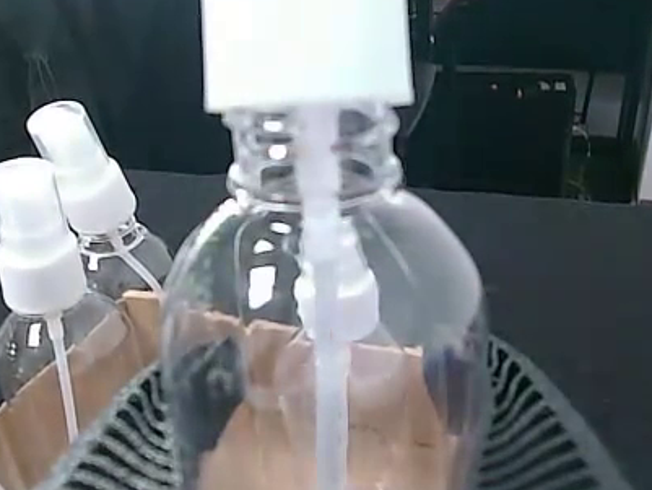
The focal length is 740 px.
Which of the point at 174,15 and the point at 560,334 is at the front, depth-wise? The point at 560,334
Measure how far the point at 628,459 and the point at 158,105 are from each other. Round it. About 57 cm
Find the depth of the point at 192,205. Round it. About 45 cm
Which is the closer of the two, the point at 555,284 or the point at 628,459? The point at 628,459
